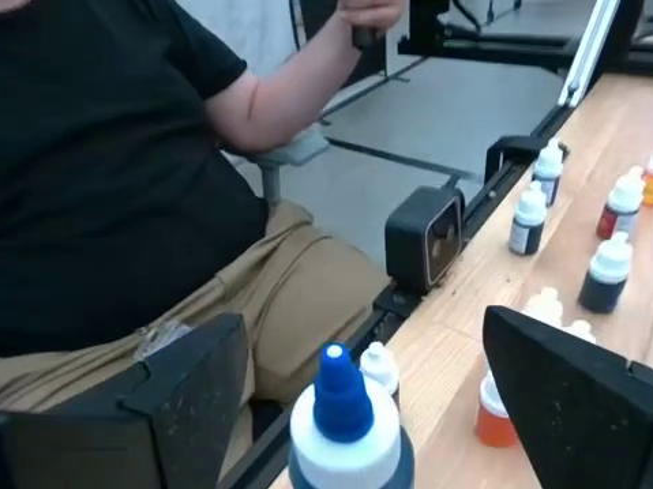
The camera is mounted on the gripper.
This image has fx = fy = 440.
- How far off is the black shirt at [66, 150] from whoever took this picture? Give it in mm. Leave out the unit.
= 460
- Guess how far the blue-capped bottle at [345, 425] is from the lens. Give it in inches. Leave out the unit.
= 3.9
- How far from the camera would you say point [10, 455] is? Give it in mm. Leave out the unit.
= 37
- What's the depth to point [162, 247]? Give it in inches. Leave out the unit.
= 20.4
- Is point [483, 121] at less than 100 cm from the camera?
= no
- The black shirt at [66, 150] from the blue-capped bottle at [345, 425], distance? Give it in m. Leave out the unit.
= 0.475
